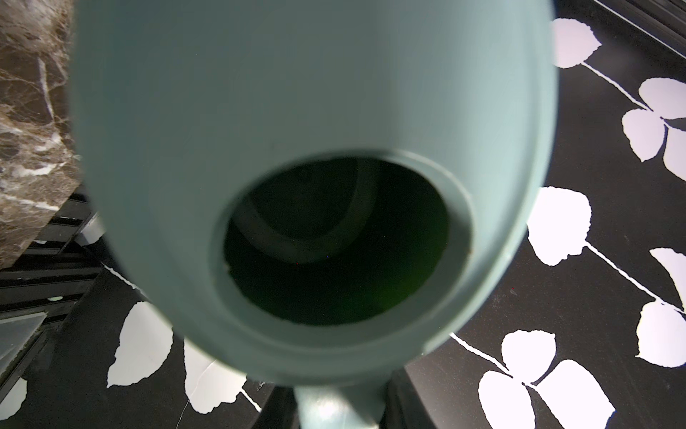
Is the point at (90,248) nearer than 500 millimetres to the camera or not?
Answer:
Yes.
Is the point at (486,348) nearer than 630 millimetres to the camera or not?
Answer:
Yes.
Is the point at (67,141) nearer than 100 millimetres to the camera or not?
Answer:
No.
